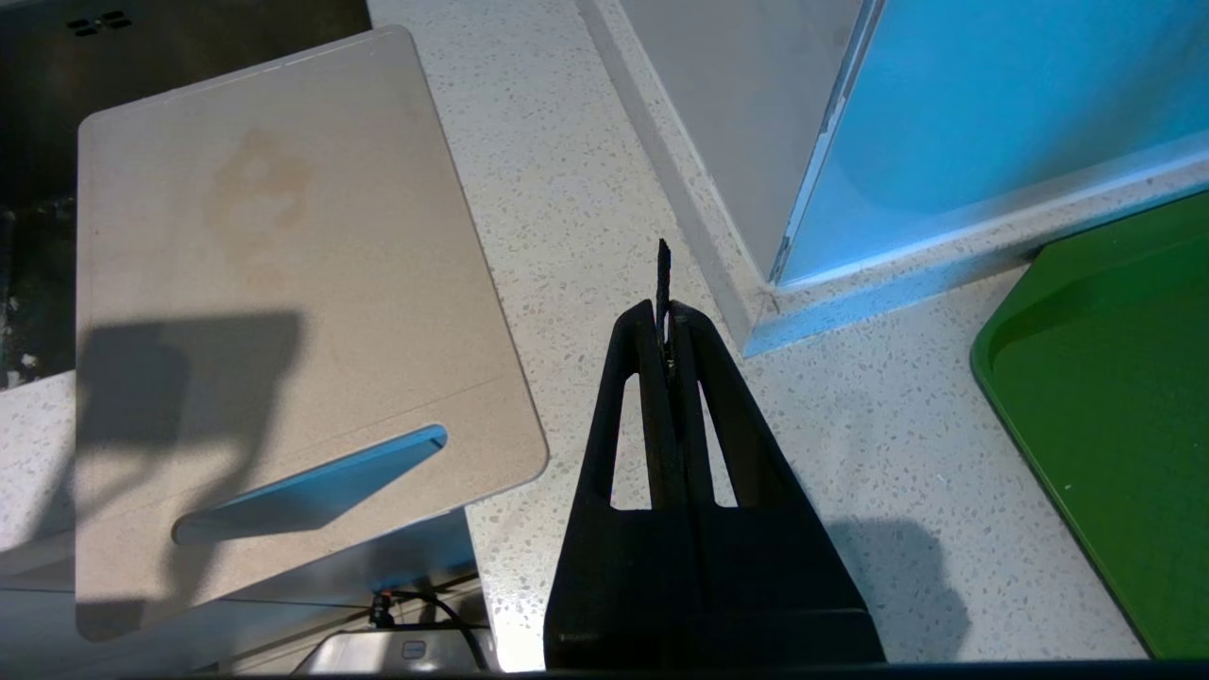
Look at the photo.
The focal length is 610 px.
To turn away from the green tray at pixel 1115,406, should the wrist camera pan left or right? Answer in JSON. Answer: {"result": "left"}
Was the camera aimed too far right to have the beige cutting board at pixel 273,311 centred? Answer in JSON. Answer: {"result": "yes"}
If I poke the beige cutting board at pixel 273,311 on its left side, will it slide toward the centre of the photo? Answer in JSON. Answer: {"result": "yes"}
